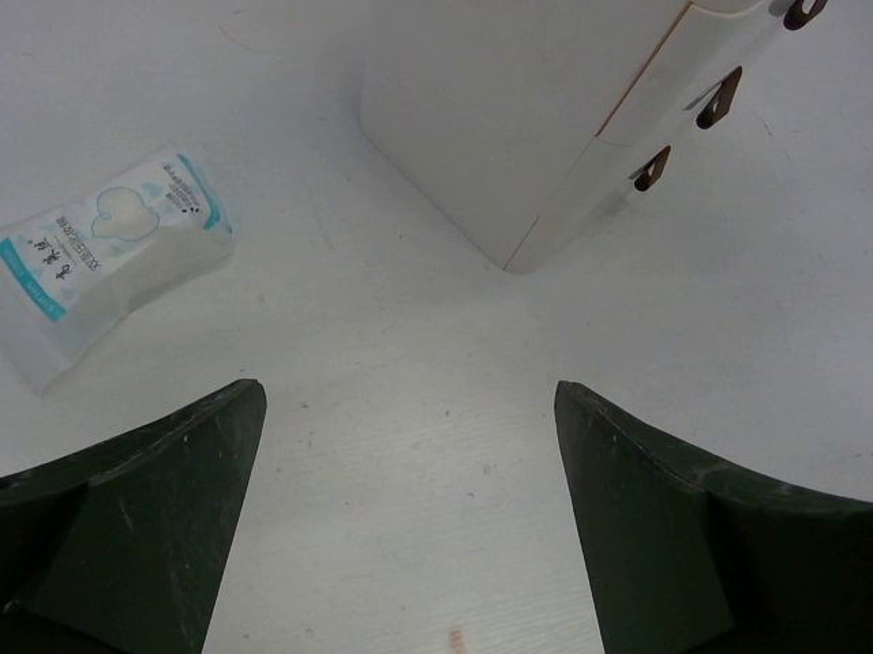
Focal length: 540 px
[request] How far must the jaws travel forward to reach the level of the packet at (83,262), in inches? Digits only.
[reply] 5.7
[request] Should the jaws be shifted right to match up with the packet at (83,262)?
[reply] no
